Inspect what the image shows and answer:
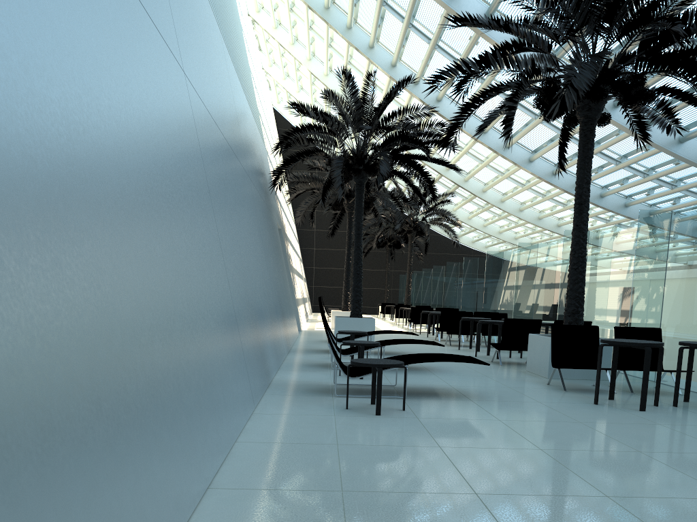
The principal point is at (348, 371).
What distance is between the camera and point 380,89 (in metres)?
23.3

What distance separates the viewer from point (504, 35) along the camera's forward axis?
14399mm

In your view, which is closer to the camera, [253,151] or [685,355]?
[685,355]

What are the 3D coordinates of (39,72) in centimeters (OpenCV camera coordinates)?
(-116, -112, 222)

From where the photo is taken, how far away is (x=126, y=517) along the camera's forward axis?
225 centimetres

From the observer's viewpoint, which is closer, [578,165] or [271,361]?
[271,361]

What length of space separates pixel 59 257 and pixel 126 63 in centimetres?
206

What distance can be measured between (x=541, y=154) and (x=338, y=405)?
16.7 metres

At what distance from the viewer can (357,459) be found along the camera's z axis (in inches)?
170

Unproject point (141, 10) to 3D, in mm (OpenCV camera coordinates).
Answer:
(-1472, -2565, 4214)

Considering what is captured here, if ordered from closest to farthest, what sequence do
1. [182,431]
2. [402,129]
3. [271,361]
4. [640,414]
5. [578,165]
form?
[182,431] → [640,414] → [271,361] → [578,165] → [402,129]

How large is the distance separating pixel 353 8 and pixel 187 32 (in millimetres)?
14678

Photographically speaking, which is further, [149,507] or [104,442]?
[149,507]

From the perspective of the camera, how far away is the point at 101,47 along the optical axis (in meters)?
3.08

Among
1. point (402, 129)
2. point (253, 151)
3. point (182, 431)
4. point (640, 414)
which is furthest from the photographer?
point (402, 129)

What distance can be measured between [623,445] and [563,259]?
7.73 m

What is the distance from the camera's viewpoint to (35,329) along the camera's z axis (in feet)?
5.98

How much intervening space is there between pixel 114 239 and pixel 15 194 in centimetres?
84

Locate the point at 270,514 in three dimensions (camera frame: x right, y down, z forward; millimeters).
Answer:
(-417, 765, 3172)

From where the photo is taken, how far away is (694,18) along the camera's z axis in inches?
342

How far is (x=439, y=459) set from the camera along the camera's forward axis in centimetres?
437

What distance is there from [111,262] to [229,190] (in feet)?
16.3

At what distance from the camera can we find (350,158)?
48.9ft
